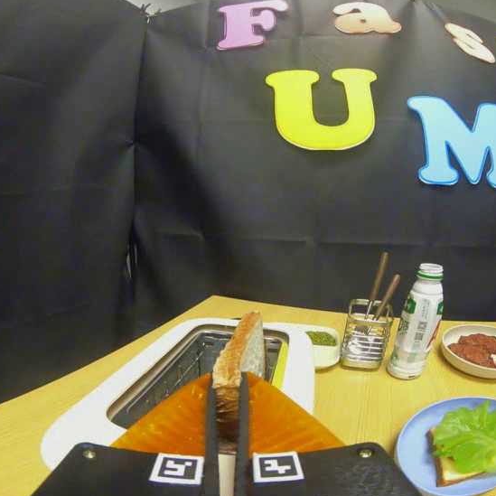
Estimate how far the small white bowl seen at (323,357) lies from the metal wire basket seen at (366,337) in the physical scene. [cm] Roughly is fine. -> 8 cm
